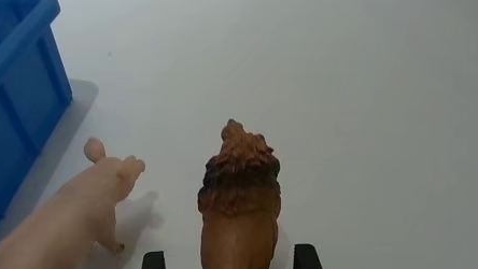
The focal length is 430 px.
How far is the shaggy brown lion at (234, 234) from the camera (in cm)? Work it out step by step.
Physical span ~ 2.9 cm
Edge pixels: (201, 234), (277, 236)
Apparent span = sqrt((277 - 201)**2 + (236 - 234)**2) = 76 px
Depth = focal length * physical span / apparent span = 430 * 2.9 / 76 = 16.4 cm
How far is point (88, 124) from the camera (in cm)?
29.0
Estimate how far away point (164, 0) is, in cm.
39.8
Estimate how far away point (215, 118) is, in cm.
28.8
